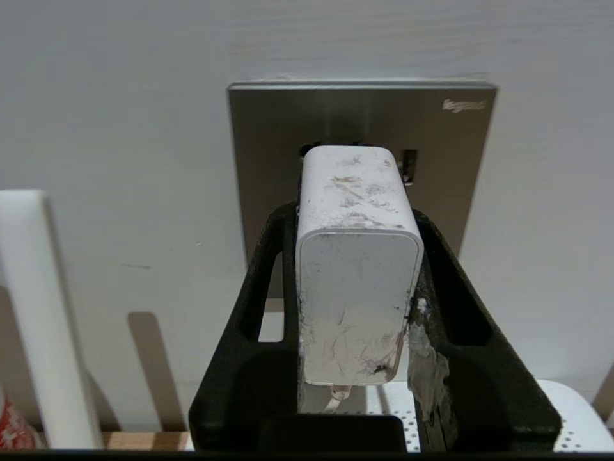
What depth does the camera see the grey wall socket seen at (x=286, y=128) at, in centimeters? Number only.
13.4
Along the viewing direction, how far away is the spot at pixel (x=210, y=80), in centimeters? Number only.
13.7
How far into the scene is the white adapter seen at (x=356, y=269), counting from the camera, in centimeters? Number only.
10.1
